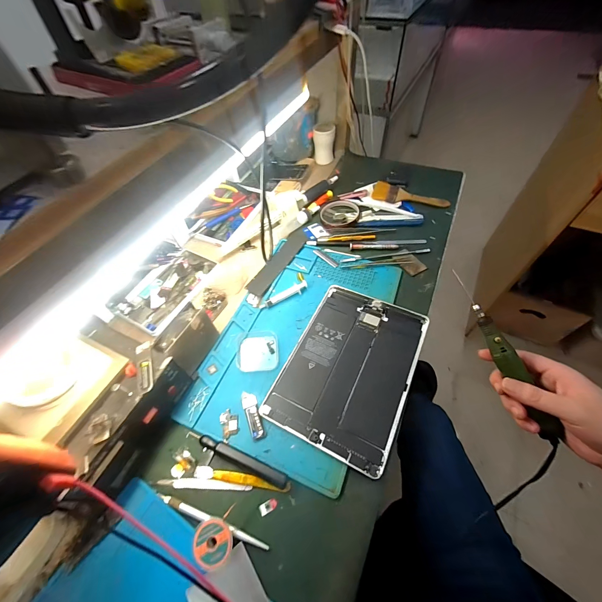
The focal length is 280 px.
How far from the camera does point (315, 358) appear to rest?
424 millimetres

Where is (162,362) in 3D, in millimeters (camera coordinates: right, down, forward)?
(-172, 77, 351)

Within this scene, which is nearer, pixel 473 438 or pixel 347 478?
pixel 347 478

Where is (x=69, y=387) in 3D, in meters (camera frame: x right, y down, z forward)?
(-0.258, 0.097, 0.315)

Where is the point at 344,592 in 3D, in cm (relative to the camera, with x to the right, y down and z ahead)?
(4.4, 29.4, 28.5)

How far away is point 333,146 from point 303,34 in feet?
1.155

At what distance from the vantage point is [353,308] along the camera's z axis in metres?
0.476

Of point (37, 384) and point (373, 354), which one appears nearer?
point (37, 384)

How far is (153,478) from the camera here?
0.361 m

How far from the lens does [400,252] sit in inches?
21.27

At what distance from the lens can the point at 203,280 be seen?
0.530 m

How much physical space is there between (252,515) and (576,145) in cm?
124.7

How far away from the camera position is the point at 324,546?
30.7 centimetres

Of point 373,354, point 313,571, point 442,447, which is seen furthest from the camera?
point 442,447

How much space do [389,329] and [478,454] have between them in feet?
2.875

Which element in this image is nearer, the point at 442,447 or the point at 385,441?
the point at 385,441

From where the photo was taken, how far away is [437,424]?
58.1 centimetres

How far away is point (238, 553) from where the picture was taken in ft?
0.996

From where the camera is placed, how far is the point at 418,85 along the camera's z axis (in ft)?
6.013

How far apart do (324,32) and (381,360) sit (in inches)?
20.04

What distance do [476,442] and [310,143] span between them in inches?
44.20

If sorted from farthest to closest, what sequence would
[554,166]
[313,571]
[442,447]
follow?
[554,166], [442,447], [313,571]

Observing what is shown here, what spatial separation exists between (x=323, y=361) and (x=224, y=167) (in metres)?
0.505
